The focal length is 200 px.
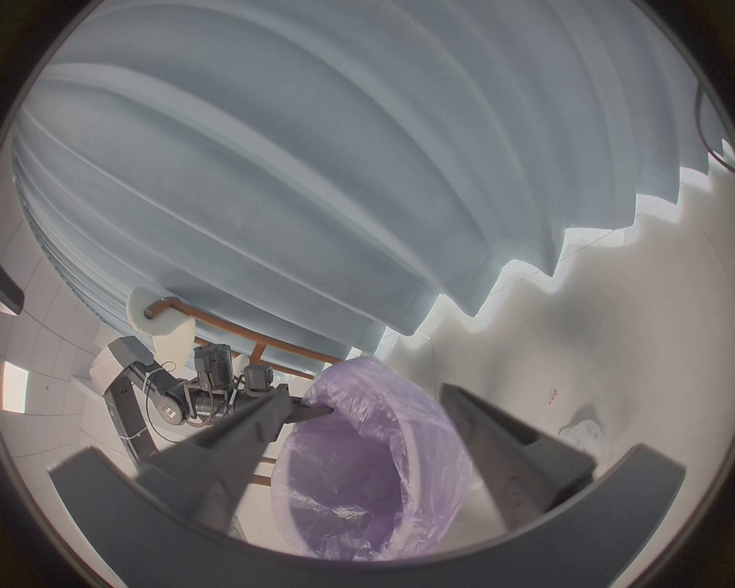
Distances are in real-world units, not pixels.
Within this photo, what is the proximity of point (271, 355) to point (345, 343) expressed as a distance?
0.40 metres

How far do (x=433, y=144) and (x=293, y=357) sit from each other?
36.25 inches

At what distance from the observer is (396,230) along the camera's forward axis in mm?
305

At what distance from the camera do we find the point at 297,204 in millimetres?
352

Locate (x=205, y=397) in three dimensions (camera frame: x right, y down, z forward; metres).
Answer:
(-0.251, 0.157, 0.230)

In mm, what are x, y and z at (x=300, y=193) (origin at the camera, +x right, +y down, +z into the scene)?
(-129, -196, 346)

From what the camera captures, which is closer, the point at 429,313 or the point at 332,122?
the point at 332,122

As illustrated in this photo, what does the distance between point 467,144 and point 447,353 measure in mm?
482

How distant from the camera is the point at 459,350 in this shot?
1.596ft

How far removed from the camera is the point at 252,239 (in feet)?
1.11

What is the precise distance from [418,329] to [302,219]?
1.569 ft

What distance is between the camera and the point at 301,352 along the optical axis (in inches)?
24.89

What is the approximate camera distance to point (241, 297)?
466 millimetres

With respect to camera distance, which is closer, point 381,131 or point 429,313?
point 381,131

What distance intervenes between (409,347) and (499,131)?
1.945ft

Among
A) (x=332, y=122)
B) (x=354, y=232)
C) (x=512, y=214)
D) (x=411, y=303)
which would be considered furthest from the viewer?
(x=411, y=303)

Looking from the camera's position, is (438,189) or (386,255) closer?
(438,189)

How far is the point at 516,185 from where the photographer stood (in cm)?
23.1

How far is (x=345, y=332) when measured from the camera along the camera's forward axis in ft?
2.11

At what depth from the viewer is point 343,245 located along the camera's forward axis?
42.1cm

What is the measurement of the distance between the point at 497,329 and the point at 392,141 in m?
0.45

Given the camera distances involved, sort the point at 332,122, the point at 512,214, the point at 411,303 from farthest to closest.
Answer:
1. the point at 411,303
2. the point at 512,214
3. the point at 332,122

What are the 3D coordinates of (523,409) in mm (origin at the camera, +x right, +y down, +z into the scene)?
(315, 232, 301)
